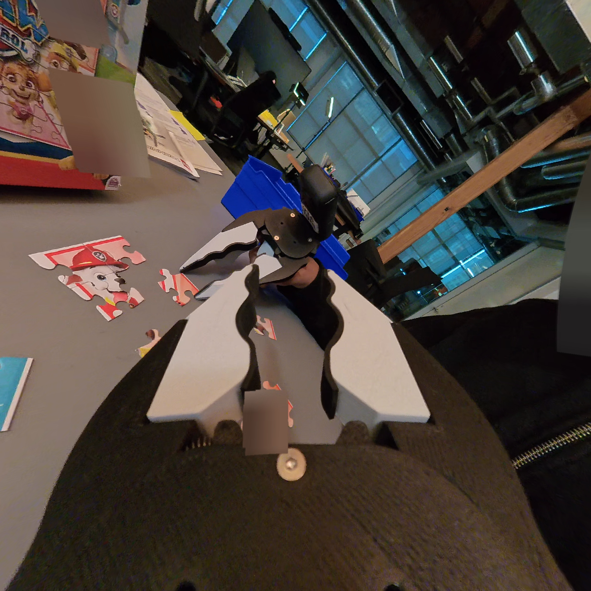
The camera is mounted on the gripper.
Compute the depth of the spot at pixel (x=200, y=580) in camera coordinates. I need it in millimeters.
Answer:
37 millimeters.
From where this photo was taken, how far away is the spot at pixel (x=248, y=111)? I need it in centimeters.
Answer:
215.2 centimeters.
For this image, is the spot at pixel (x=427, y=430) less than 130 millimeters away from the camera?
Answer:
Yes.
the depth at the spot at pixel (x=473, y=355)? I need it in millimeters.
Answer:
308 millimeters.
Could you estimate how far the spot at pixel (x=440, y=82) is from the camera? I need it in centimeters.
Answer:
351.4 centimeters.
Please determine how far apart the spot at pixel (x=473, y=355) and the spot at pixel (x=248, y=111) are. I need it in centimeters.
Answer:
256.7 centimeters.
